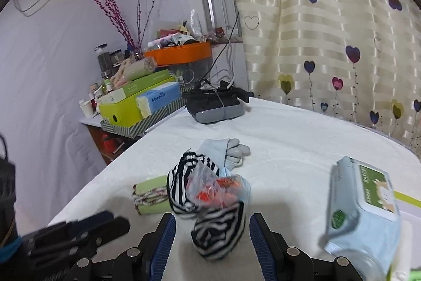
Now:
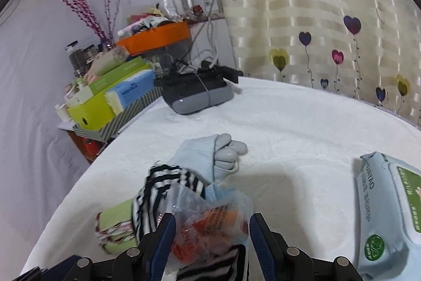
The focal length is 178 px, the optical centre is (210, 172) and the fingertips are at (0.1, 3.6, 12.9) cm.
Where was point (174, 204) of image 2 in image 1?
[199, 174]
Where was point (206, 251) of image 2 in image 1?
[218, 201]
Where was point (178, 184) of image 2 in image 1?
[202, 164]
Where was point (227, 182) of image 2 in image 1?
[234, 172]
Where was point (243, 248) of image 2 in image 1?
[242, 204]
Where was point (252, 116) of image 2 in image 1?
[256, 129]
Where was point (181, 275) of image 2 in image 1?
[199, 222]
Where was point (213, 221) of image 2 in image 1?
[225, 182]
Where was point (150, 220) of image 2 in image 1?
[183, 182]
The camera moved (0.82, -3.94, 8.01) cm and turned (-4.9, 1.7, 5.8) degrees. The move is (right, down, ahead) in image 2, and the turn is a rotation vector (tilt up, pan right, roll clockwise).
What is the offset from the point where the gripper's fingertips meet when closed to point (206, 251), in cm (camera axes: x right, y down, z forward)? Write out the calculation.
In image 1: (218, 201)
Lens distortion: too large to triangulate
Depth by eye ≈ 11.2 cm
Right of the camera ≈ -0.3 cm
Down from the camera ≈ 5.3 cm
Offset = (right, down, depth) − fingertips = (-0.3, 5.3, 11.2) − (0.1, 3.6, 12.9) = (-0.4, 1.7, -1.7) cm
Between the fingers? maybe
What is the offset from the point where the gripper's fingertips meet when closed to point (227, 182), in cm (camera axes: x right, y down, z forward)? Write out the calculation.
In image 1: (234, 172)
Lens distortion: small
With the camera's turn undone = (234, 172) rotated by (4.9, -1.7, -5.8) degrees = (228, 155)
Disparity in y = 155 − 182 = -27 px
Pixels from centre = 155 − 172 = -17 px
Depth = (focal length × move down − pixels from centre × move ahead) ÷ disparity = (178 × (-3.94) − (-17) × 8.01) ÷ (-27) = (-701.32 − (-136.17)) ÷ (-27) = -565.15 ÷ (-27) = 20.9 cm
Right of the camera = (x − centre x) × depth ÷ focal length = (227 − 210) × 20.9 ÷ 178 = 2.0 cm
Down from the camera = (y − centre y) × depth ÷ focal length = (182 − 172) × 20.9 ÷ 178 = 1.2 cm
Offset = (right, down, depth) − fingertips = (2.0, 1.2, 20.9) − (0.1, 3.6, 12.9) = (1.9, -2.4, 8.0) cm
Between the fingers? no
